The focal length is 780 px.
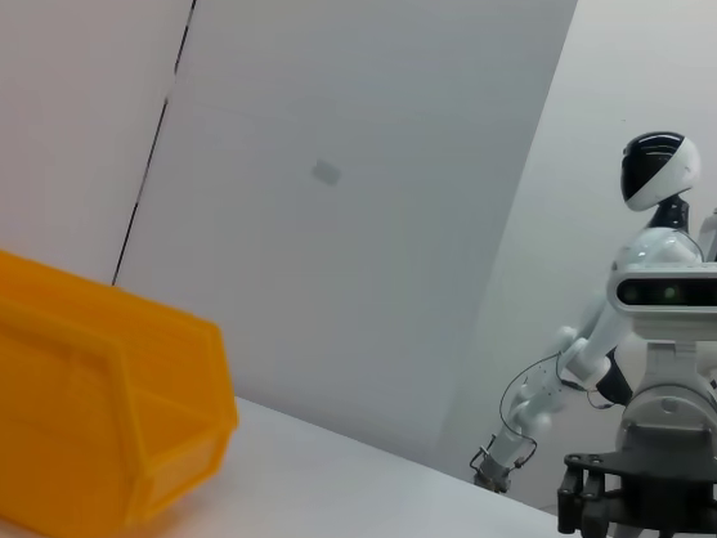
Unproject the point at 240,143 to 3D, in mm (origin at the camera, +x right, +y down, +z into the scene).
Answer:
(-128, -136, 849)

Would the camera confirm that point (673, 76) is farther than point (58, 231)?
Yes

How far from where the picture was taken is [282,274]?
0.847 m

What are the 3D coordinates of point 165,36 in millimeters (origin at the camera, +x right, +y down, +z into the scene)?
(-201, -242, 819)

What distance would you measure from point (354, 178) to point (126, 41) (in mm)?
260

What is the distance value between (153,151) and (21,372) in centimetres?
48.7

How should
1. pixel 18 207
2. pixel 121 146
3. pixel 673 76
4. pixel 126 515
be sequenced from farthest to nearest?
pixel 673 76, pixel 121 146, pixel 18 207, pixel 126 515

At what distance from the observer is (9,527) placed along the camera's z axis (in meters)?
0.427

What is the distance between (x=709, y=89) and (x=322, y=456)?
196.5 cm

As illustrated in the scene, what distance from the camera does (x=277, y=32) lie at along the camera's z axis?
0.838 metres

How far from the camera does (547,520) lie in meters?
0.732

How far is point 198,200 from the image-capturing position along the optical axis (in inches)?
33.83

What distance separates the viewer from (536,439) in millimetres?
1837

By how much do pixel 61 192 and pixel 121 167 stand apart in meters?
0.103

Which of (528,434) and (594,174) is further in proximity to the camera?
(594,174)

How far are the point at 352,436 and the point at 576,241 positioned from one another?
1.614 metres

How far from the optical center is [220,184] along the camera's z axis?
0.854 meters

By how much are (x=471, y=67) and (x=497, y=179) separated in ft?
0.387

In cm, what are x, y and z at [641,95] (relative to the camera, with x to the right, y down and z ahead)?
(80.9, -49.6, 227.3)

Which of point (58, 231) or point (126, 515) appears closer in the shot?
point (126, 515)

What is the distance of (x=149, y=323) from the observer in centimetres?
53.2

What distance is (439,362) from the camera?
827mm

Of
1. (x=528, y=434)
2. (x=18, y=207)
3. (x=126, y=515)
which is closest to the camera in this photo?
(x=126, y=515)
